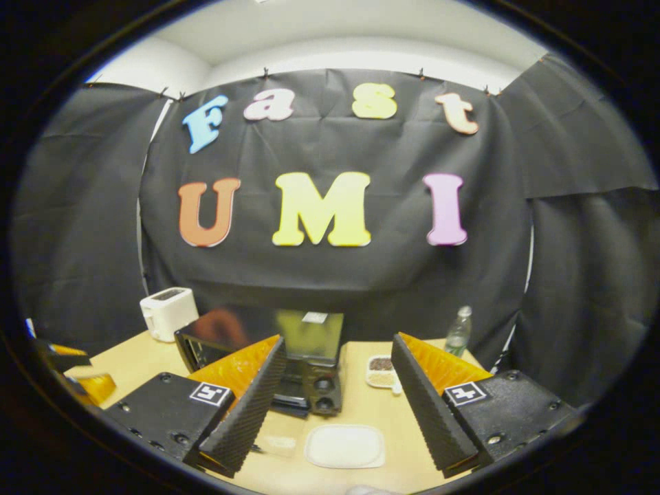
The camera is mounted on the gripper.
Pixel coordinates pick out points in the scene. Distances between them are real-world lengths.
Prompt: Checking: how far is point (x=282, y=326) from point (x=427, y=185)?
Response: 733 millimetres

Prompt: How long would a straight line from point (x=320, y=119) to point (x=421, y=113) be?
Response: 468 millimetres

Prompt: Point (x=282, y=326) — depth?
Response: 458 millimetres

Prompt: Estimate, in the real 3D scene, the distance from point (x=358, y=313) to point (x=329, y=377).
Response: 476 millimetres

